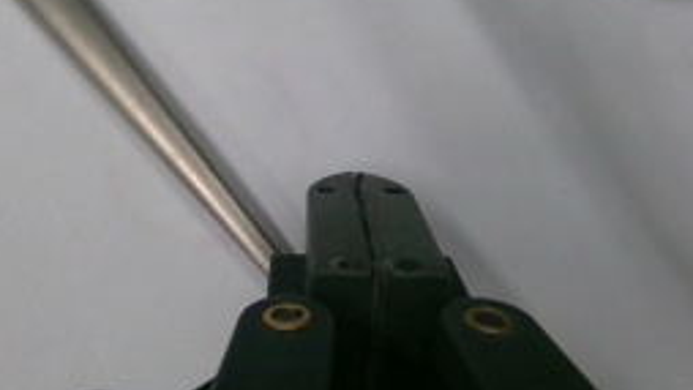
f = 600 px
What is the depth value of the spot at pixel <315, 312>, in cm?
7 cm.
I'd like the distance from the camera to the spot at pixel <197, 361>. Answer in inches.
4 in.
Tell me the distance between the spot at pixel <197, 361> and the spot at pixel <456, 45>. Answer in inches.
3 in.
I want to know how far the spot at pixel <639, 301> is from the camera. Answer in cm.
11 cm.
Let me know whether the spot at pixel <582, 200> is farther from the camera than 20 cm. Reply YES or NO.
NO.
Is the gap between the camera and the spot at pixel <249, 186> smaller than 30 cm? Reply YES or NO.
YES.
